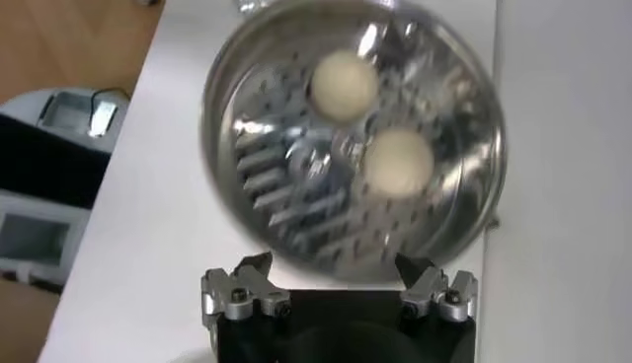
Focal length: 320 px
Input: distance from camera to the spot at 545,77 (centimetres)?
Output: 62.0 cm
Input: If I'm looking through this camera, how far away is the steamer located at 271,186 (centimetres)?
Output: 34.7 cm
Input: Distance from camera: which is greater, the spot at 361,148 or the spot at 338,312?
Output: The spot at 361,148
Input: Camera-wise, the spot at 159,109 or the spot at 570,112, which is closer?
Output: The spot at 159,109
Input: Relative to the camera, is the spot at 81,28 nearer than the spot at 606,117? Reply YES or NO.
Output: NO
